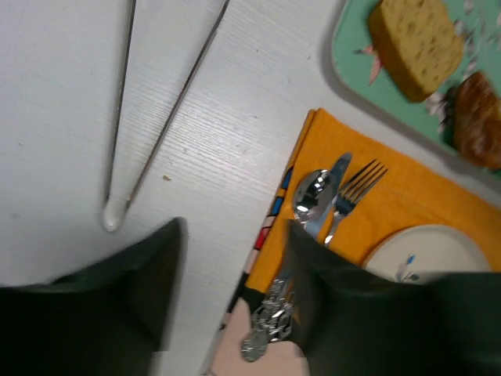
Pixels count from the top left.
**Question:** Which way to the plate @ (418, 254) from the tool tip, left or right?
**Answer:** right

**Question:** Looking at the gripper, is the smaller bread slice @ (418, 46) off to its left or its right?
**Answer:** right

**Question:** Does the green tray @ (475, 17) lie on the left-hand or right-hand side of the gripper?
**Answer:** right

